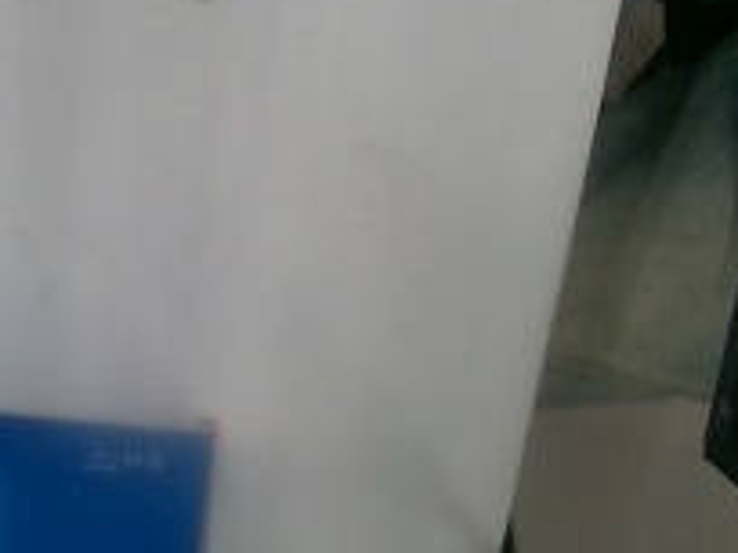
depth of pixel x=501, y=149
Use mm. 334 millimetres
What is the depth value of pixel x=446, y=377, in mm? 365 millimetres
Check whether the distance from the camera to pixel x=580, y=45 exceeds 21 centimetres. Yes
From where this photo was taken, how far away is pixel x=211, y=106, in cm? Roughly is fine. 31 centimetres
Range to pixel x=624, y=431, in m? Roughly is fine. 1.19 metres
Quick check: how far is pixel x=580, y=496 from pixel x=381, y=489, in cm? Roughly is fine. 92 centimetres
